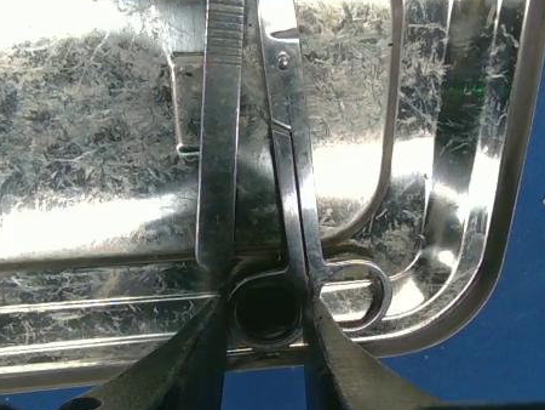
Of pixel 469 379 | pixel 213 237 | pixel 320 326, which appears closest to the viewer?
pixel 320 326

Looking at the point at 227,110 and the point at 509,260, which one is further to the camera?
the point at 509,260

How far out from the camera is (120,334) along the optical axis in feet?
0.487

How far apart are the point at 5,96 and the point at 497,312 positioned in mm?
166

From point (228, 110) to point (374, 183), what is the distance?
0.159ft

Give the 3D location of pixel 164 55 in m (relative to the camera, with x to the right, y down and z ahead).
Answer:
(-0.028, -0.039, 0.125)

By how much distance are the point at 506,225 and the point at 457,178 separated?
0.077 feet

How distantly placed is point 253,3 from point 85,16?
4.2 cm

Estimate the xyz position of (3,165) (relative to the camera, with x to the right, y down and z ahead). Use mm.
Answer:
(-72, -10, 129)

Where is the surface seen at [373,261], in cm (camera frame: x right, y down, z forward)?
(3.3, 1.8, 15.1)

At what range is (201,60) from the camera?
0.126m

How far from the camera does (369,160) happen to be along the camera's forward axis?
0.140m

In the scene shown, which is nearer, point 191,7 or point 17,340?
point 191,7

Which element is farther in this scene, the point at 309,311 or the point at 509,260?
the point at 509,260

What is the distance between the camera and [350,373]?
8.5 centimetres

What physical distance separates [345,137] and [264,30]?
37mm

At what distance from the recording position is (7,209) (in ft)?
0.437

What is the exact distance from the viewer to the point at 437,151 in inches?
5.56

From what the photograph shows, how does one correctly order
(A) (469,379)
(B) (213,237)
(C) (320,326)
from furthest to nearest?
(A) (469,379)
(B) (213,237)
(C) (320,326)

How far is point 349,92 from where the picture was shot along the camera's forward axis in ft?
0.436

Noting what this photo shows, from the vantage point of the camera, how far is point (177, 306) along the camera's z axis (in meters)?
0.148

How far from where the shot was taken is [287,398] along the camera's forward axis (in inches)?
6.37

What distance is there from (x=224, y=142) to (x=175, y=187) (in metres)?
0.019
